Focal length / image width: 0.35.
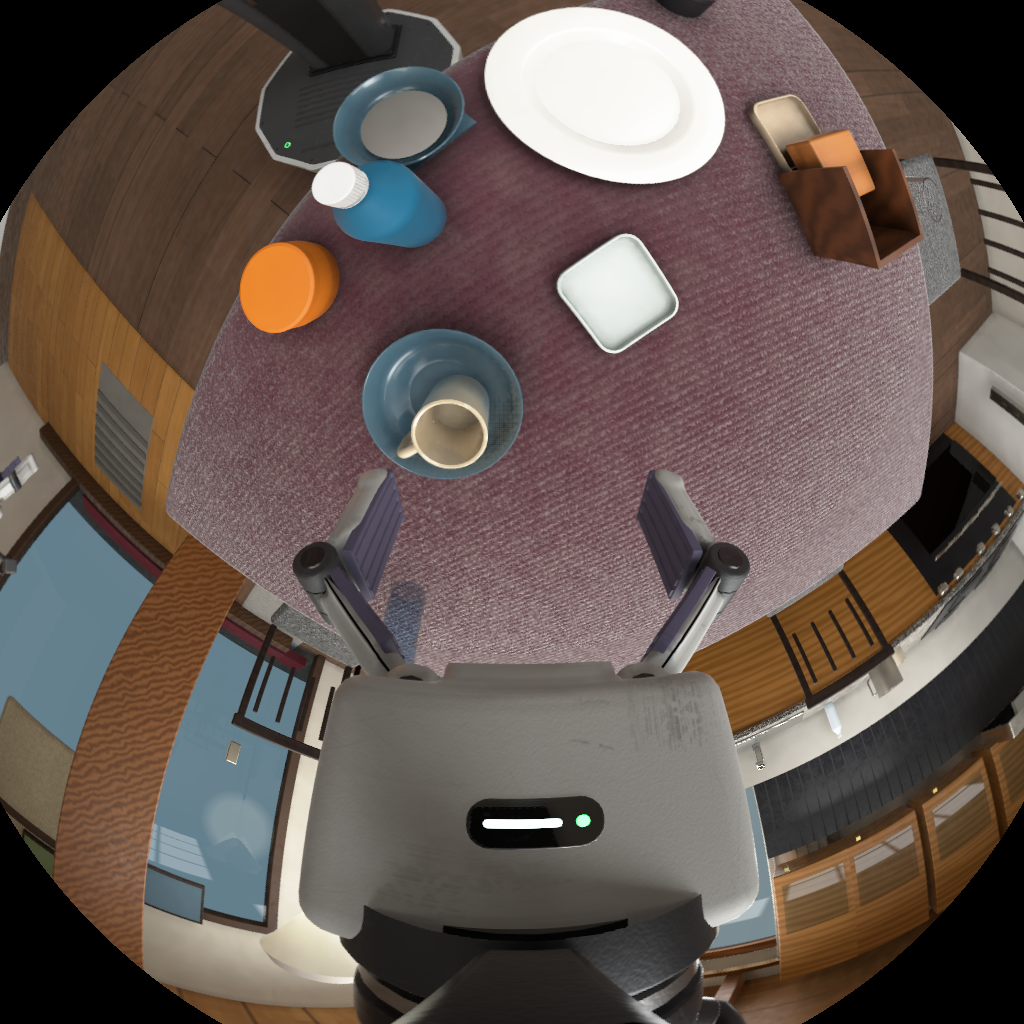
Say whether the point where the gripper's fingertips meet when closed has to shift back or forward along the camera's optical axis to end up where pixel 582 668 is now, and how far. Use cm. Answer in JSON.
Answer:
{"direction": "back", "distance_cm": 7.6}

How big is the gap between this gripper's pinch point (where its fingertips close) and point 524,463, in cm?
33.8

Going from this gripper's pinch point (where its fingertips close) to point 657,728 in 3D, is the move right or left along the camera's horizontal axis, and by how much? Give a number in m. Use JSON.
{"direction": "right", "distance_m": 0.019}

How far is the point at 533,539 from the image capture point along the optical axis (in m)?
0.557

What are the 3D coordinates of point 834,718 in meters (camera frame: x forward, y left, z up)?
(1.268, -1.996, -1.278)

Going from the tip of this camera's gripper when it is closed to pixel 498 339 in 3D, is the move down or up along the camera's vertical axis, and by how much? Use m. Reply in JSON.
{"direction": "up", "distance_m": 0.185}

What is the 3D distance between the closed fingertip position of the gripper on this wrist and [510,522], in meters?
0.398

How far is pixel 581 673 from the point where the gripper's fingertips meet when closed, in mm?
86

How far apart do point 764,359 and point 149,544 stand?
10.219 ft

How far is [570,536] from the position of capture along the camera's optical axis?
55.4cm

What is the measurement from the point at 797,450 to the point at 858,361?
0.199 m

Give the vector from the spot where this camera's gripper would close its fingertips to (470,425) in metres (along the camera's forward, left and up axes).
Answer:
(0.283, 0.054, 0.097)

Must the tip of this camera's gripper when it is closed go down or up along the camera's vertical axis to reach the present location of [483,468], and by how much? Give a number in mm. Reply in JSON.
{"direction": "up", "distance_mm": 44}

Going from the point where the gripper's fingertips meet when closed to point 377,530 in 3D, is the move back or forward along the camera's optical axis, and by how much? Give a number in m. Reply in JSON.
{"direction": "back", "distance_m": 0.023}

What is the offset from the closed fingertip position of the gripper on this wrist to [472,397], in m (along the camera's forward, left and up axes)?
(0.201, 0.043, 0.106)

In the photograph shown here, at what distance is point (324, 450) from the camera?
44.5cm

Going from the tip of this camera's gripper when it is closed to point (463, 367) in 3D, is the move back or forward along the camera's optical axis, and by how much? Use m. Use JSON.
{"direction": "forward", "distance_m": 0.243}

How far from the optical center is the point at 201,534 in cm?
54.5

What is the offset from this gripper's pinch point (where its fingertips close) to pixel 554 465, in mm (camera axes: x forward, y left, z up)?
(336, -53, 55)

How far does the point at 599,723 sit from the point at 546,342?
39.2 centimetres
